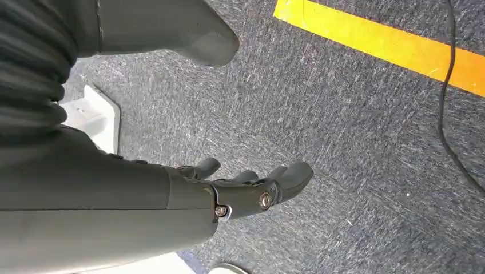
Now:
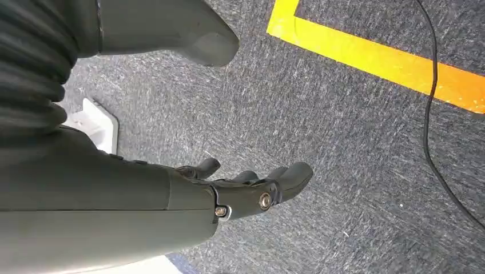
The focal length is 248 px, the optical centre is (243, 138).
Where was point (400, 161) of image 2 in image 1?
[408, 149]
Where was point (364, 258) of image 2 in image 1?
[368, 247]
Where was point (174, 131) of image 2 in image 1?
[176, 118]
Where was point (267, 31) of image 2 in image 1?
[274, 14]
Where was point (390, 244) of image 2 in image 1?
[395, 234]
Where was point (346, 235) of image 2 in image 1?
[350, 224]
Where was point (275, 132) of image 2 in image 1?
[280, 120]
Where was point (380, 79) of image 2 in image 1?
[390, 65]
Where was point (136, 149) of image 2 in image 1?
[138, 137]
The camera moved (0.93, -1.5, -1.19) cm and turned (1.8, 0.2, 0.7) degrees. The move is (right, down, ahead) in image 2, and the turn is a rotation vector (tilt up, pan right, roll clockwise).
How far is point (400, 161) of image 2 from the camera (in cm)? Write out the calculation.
Same point in image 1: (408, 149)
Lens distortion: small
With the camera's turn undone = (408, 149) rotated by (-1.8, -0.2, -0.7) degrees = (407, 155)
Shift in x = 407 − 400 = 7 px, too small to triangulate
Estimated depth ≈ 58.5 cm
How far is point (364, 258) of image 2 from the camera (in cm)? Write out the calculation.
Same point in image 1: (368, 247)
Lens distortion: small
With the camera's turn undone = (368, 247) rotated by (-1.8, -0.2, -0.7) degrees = (370, 255)
Shift in x = 370 − 364 = 6 px, too small to triangulate
Estimated depth ≈ 70.5 cm
